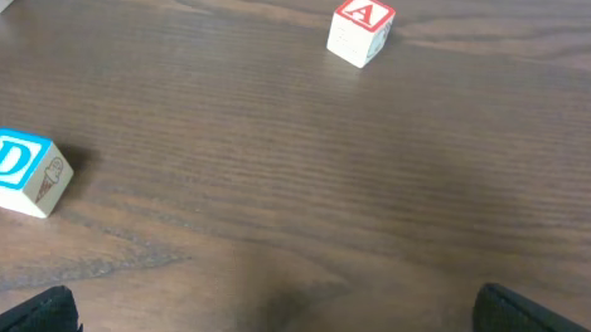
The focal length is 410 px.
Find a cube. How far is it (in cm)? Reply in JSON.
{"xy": [359, 28], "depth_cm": 25.4}
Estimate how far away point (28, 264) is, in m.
0.20
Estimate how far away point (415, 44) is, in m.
0.29
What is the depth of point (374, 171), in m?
0.23
